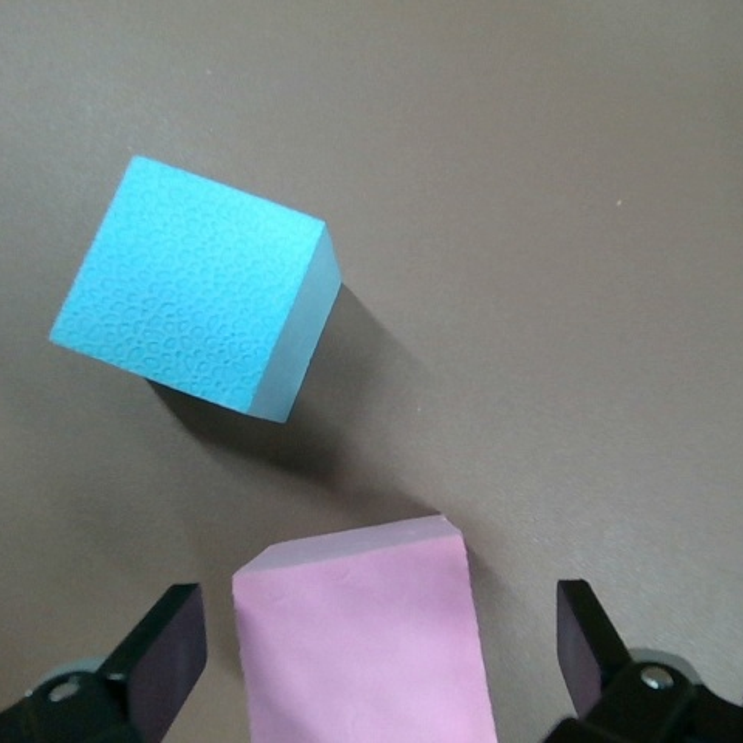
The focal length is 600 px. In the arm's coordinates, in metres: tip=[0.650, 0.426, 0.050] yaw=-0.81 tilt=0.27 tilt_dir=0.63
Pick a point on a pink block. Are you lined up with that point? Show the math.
Pink block: pixel (361, 635)
Going straight down, the gripper lands at: (381, 591)
Gap right in the picture ≈ -0.005 m
Gap up in the picture ≈ -0.009 m
Picture right, in the arm's axes = (cos(yaw), sin(yaw)) = (cos(-0.81), sin(-0.81)) = (0.689, -0.724)
Picture up, in the arm's axes = (-sin(yaw), cos(yaw)) = (0.724, 0.689)
Move = gap right × picture right + gap up × picture up = -0.005 × (0.689, -0.724) + (-0.009) × (0.724, 0.689) = (-0.010, -0.003) m
New position = tip + move = (0.650, 0.426) + (-0.010, -0.003) = (0.640, 0.423) m
Length of the move = √((-0.010)² + (-0.003)²) = 0.010 m
Lined up (within 0.02 m)? 0.010 < 0.02, so yes
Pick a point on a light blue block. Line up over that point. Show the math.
Light blue block: pixel (206, 287)
Going straight down, the gripper lands at: (381, 591)
Gap right in the picture ≈ -0.048 m
Gap up in the picture ≈ 0.084 m
Picture right, in the arm's axes = (cos(yaw), sin(yaw)) = (cos(-0.81), sin(-0.81)) = (0.689, -0.724)
Picture up, in the arm's axes = (-sin(yaw), cos(yaw)) = (0.724, 0.689)
Move = gap right × picture right + gap up × picture up = -0.048 × (0.689, -0.724) + 0.084 × (0.724, 0.689) = (0.028, 0.093) m
New position = tip + move = (0.650, 0.426) + (0.028, 0.093) = (0.678, 0.519) m
Length of the move = √(0.028² + 0.093²) = 0.097 m
Lined up to begin with (within 0.02 m)? 0.097 ≥ 0.02, so no
